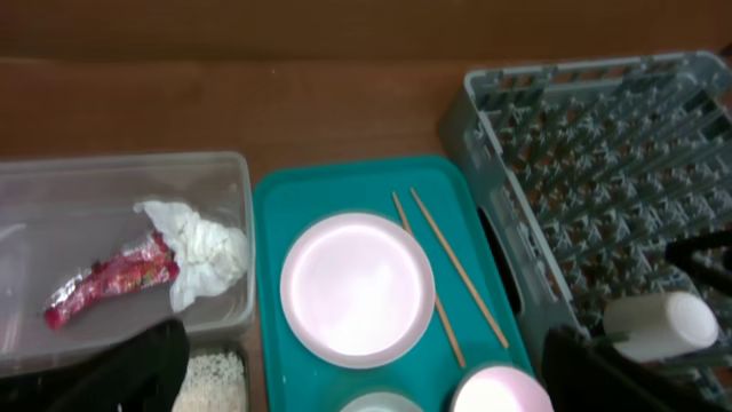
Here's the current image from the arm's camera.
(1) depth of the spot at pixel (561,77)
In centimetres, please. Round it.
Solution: Maybe 60 cm.
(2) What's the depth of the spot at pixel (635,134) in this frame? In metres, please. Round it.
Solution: 0.63 m.
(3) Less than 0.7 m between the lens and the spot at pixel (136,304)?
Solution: yep
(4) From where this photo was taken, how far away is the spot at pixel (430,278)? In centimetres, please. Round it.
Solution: Estimated at 46 cm.
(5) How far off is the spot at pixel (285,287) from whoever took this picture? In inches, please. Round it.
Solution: Roughly 17 in from the viewpoint.
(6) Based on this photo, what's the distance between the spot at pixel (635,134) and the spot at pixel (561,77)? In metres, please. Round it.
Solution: It comes to 0.17 m.
